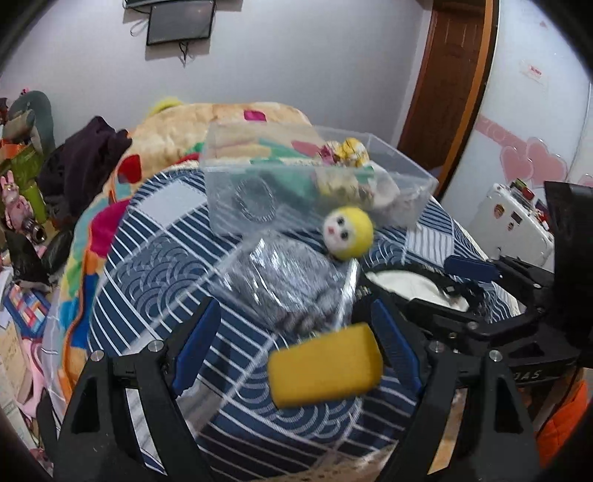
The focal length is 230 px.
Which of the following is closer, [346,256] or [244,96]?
[346,256]

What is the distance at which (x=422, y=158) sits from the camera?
6.090 ft

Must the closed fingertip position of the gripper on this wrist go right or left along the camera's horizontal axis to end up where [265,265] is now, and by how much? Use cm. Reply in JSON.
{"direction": "left", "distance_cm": 2.3}

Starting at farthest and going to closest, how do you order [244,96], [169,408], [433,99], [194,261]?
[433,99], [244,96], [194,261], [169,408]

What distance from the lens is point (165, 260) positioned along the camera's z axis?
0.174m

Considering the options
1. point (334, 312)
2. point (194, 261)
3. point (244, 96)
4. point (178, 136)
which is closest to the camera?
point (334, 312)

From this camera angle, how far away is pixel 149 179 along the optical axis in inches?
10.88

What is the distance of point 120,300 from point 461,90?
7.505 ft

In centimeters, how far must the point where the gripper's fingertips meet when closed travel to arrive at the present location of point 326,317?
3.5

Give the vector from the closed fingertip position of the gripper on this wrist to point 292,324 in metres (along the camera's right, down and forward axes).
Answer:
(-0.003, 0.021, 0.013)

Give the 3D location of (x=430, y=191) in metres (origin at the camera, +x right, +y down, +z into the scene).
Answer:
(0.160, -0.058, 0.236)

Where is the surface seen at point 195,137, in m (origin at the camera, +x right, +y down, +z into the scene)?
(-0.294, -0.298, 0.569)

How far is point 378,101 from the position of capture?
1743mm

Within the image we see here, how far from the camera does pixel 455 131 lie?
143.9cm

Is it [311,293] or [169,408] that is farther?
[311,293]

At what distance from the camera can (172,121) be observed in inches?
23.29

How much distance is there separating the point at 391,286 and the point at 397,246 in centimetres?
9.4

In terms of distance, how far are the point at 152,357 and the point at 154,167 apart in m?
0.603

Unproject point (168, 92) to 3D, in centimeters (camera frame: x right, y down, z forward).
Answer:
(-80.4, -92.1, 103.5)

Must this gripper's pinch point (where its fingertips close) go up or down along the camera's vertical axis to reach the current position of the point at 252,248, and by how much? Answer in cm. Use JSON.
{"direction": "up", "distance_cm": 2.8}

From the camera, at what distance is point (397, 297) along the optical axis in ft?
0.455

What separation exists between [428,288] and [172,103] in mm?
1585

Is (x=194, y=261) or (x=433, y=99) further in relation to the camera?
(x=433, y=99)

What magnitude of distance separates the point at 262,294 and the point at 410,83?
2499 mm

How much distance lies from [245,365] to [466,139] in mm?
1462

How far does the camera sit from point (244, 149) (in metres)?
0.335

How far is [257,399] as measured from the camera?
4.32 inches
